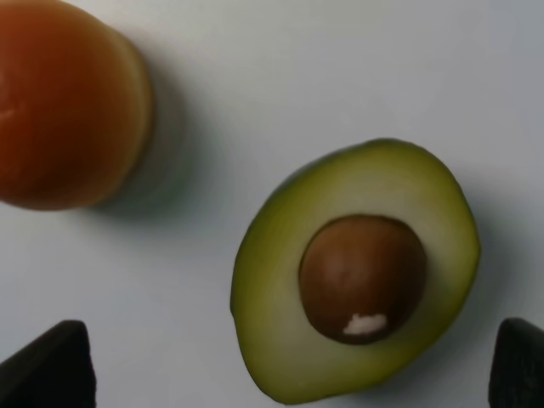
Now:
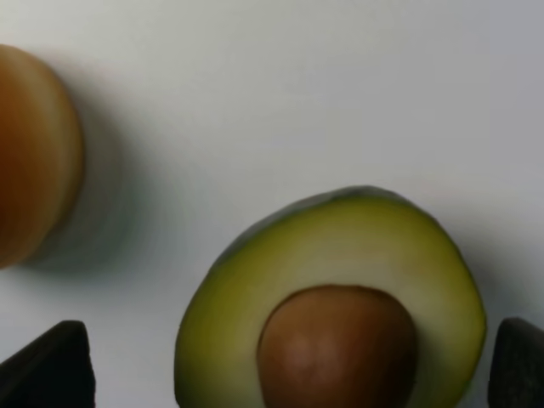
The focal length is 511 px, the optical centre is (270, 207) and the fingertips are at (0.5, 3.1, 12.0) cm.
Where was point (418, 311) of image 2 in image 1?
[427, 238]
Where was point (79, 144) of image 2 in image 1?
[151, 108]
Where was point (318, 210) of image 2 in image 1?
[356, 153]
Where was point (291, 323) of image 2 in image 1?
[330, 242]
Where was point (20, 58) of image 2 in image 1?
[113, 32]
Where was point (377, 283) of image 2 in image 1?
[397, 214]
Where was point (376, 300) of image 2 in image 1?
[396, 227]
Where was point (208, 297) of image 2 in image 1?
[262, 220]
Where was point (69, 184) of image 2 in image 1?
[143, 138]
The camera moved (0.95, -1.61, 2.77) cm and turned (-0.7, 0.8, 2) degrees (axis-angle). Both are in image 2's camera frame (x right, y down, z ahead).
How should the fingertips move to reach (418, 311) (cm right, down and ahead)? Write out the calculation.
Match in image 1: (427, 238)
Lens distortion: small
With the camera's turn undone = (427, 238) rotated by (0.7, -0.8, -2) degrees = (420, 226)
Shift in y = 226 - 311 = -85 px
Pixels from centre = 226 - 207 = 19 px
Depth = (focal length * move down - pixels from centre * move ahead) / shift = (511 * (-1.61) - 19 * 2.77) / (-85) = (-822.71 - 52.63) / (-85) = -875.34 / (-85) = 10.3 cm
Right of the camera = (x - centre x) * depth / focal length = (418 - 270) * 10.3 / 511 = 3.0 cm
Down from the camera = (y - centre y) * depth / focal length = (311 - 207) * 10.3 / 511 = 2.1 cm
From the fingertips = (right, down, depth) - fingertips = (3.0, 2.1, 10.3) - (0.5, 3.1, 12.0) = (2.5, -1.0, -1.7) cm
Would the fingertips close on that exact spot? maybe
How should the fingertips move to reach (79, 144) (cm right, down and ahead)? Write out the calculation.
Match in image 1: (151, 108)
Lens distortion: small
With the camera's turn undone = (151, 108) rotated by (0.7, -0.8, -2) degrees = (140, 106)
Shift in x = 140 - 79 = 61 px
Pixels from centre = 140 - 270 = -130 px
Depth = (focal length * move right - pixels from centre * move ahead) / shift = (511 * 0.95 - (-130) * 2.77) / 61 = (485.45 - (-360.1)) / 61 = 845.55 / 61 = 13.9 cm
Right of the camera = (x - centre x) * depth / focal length = (79 - 270) * 13.9 / 511 = -5.2 cm
Down from the camera = (y - centre y) * depth / focal length = (144 - 207) * 13.9 / 511 = -1.7 cm
From the fingertips = (right, down, depth) - fingertips = (-5.2, -1.7, 13.9) - (0.5, 3.1, 12.0) = (-5.7, -4.8, 1.9) cm
Would the fingertips close on that exact spot? no
